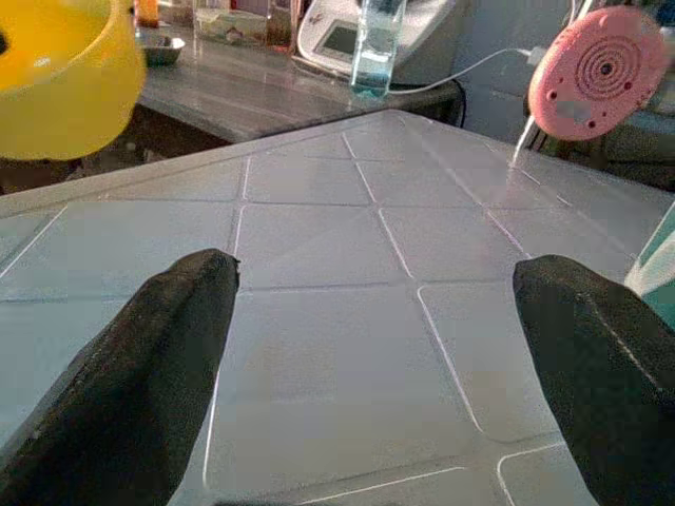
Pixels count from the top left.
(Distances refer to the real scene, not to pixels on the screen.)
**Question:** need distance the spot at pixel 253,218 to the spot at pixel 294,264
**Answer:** 5.8 centimeters

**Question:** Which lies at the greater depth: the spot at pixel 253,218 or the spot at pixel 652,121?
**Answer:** the spot at pixel 652,121

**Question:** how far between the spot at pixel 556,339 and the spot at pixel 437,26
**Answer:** 78.7 centimeters

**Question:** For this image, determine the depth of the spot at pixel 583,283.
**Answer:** 7.8 centimeters

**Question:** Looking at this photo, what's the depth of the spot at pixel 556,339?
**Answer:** 8.3 centimeters

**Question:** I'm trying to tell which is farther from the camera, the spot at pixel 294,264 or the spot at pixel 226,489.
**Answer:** the spot at pixel 294,264

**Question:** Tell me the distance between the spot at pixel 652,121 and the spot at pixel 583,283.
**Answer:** 58.5 centimeters

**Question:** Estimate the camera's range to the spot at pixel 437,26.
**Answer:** 74.6 centimeters

